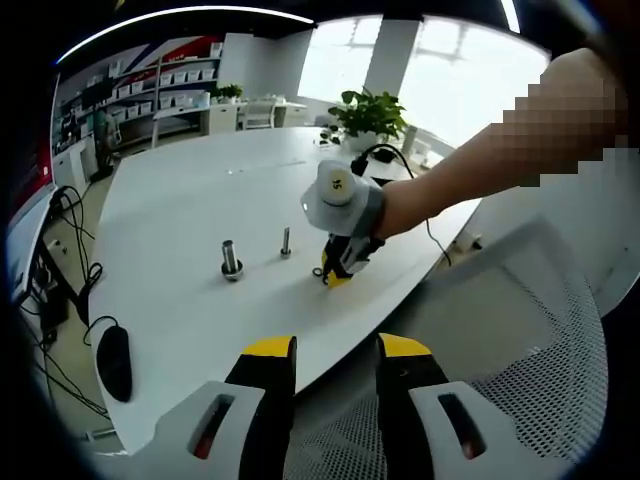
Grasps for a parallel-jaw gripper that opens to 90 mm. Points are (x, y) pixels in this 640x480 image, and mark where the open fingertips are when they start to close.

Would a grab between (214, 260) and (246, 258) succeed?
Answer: Yes

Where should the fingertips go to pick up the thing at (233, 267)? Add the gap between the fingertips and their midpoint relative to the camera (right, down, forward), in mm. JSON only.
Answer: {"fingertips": [[219, 265], [240, 253]], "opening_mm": 41, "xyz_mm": [-156, 27, 296]}

